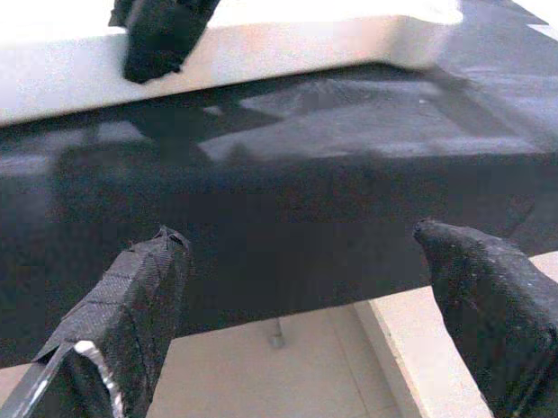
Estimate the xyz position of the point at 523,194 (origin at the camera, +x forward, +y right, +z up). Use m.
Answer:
(0.221, 0.150, 0.009)

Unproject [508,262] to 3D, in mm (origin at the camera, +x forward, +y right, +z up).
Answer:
(75, 47, -11)

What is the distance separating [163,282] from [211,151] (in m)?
0.10

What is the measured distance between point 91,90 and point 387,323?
72.6 cm

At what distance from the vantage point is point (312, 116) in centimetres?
20.6

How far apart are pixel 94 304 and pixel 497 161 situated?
0.21m

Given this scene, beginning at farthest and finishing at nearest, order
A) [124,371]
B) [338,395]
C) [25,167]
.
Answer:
[338,395]
[25,167]
[124,371]

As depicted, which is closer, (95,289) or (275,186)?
(95,289)

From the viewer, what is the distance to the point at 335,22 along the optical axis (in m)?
0.22

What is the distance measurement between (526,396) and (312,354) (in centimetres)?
80.9

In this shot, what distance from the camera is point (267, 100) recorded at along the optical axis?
0.695ft

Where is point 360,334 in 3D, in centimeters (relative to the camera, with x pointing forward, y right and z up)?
(85.9, 19.3, -29.8)

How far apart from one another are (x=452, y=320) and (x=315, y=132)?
0.426 ft

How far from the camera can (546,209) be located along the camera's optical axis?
236 millimetres

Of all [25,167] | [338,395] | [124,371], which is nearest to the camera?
[124,371]

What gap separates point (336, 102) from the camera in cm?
22.0

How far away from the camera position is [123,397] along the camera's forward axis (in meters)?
0.07

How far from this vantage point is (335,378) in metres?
0.80

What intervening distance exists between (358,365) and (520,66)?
71.0 cm

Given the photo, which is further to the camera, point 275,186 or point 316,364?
point 316,364

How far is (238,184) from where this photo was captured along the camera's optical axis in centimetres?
17.3

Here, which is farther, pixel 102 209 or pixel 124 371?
pixel 102 209

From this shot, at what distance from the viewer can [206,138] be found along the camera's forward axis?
0.597 ft
